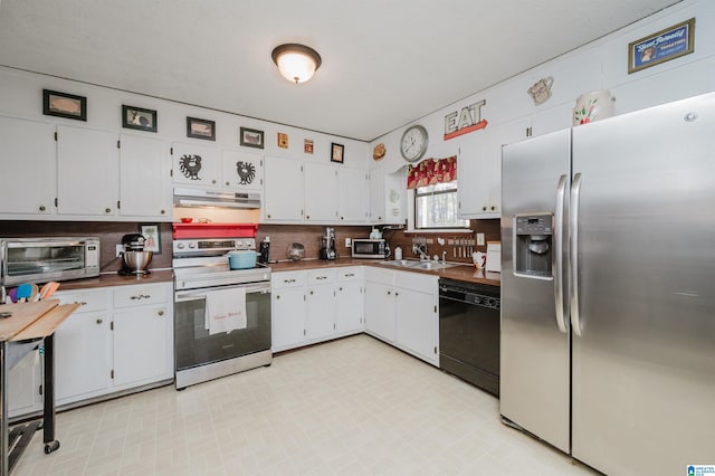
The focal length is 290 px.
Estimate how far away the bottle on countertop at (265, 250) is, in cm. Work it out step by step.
Edge pixels: (266, 236), (265, 264)
Actual size ≈ 33.5 cm
Apparent size = √((266 − 265)² + (264 − 236)²) = 28 px
Distance = focal length × actual size ÷ apparent size = 290 × 33.5 ÷ 28 = 347.0 cm
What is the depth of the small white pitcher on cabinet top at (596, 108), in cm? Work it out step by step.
Edge pixels: (572, 113), (615, 101)
Actual size ≈ 27.2 cm
Apparent size = √((615 − 572)² + (113 − 101)²) = 45 px
Distance = focal length × actual size ÷ apparent size = 290 × 27.2 ÷ 45 = 175.3 cm
